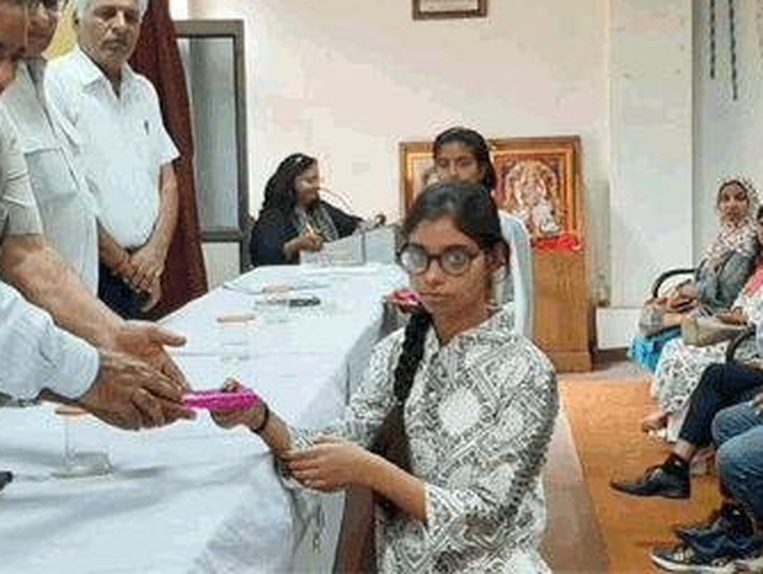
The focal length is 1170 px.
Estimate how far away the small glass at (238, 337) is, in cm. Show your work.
Opposite edges: (235, 314), (235, 361)
Actual size ≈ 10.2 cm
Size in the image = 361 − 314 = 47 px
Depth = focal length × actual size / size in the image = 1170 × 10.2 / 47 = 253.9 cm
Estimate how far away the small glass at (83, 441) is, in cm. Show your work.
Opposite edges: (72, 407), (72, 477)
Actual size ≈ 9.5 cm
Size in the image = 477 − 407 = 70 px
Depth = focal length × actual size / size in the image = 1170 × 9.5 / 70 = 158.8 cm
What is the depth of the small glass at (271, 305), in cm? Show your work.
Opposite edges: (273, 285), (273, 325)
Actual size ≈ 10.9 cm
Size in the image = 325 − 285 = 40 px
Depth = focal length × actual size / size in the image = 1170 × 10.9 / 40 = 318.8 cm
